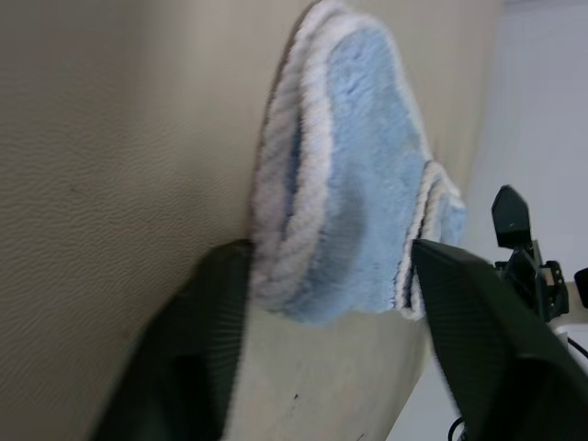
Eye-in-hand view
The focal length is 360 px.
more distant: the spot at pixel (338, 216) or the spot at pixel (411, 141) ... The spot at pixel (411, 141).
true distance the spot at pixel (201, 79) to the spot at pixel (411, 141) ... 5 in.
the spot at pixel (201, 79) depth (from camera) ... 3 in.
spatial distance the towel @ (339, 175) to the spot at pixel (258, 135) ... 1 in.
measured distance the spot at pixel (96, 197) to the spot at pixel (280, 14) ... 3 in.
estimated depth of the towel @ (339, 175) ... 4 in.
